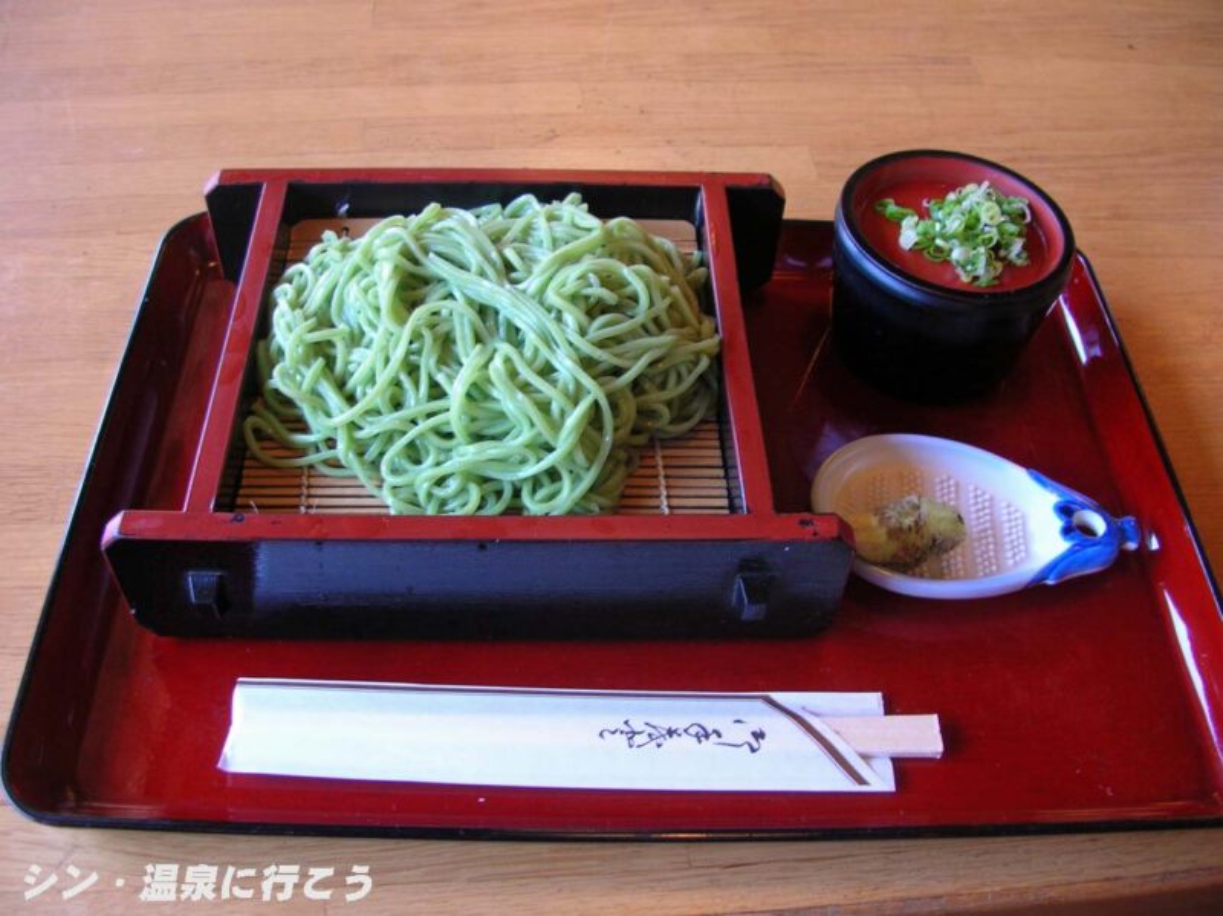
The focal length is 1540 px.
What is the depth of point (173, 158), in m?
0.672
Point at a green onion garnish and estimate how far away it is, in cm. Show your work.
Pixel: (966, 231)
Edge pixels: (875, 211), (1025, 237)
Size in the image = √((1025 - 875)² + (237 - 211)²) = 152 px
Actual size ≈ 5.2 cm
Distance = focal length × actual size / size in the image = 1540 × 5.2 / 152 = 52.7 cm
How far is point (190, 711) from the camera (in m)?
0.475
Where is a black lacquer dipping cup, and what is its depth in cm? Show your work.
Pixel: (930, 297)
Edge pixels: (930, 401), (942, 153)
Size in the image = √((942 - 930)² + (401 - 153)²) = 248 px
Actual size ≈ 8.6 cm
Distance = focal length × actual size / size in the image = 1540 × 8.6 / 248 = 53.4 cm
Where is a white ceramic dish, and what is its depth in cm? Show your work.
Pixel: (989, 511)
Edge pixels: (818, 474), (1133, 548)
Size in the image = √((1133 - 818)² + (548 - 474)²) = 324 px
Actual size ≈ 10.9 cm
Distance = focal length × actual size / size in the image = 1540 × 10.9 / 324 = 51.8 cm
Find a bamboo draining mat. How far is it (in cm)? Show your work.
Pixel: (645, 490)
Edge pixels: (242, 458), (733, 453)
Size in the image = √((733 - 242)² + (458 - 453)²) = 491 px
Actual size ≈ 16.3 cm
Distance = focal length × actual size / size in the image = 1540 × 16.3 / 491 = 51.1 cm
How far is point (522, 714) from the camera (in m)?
0.466
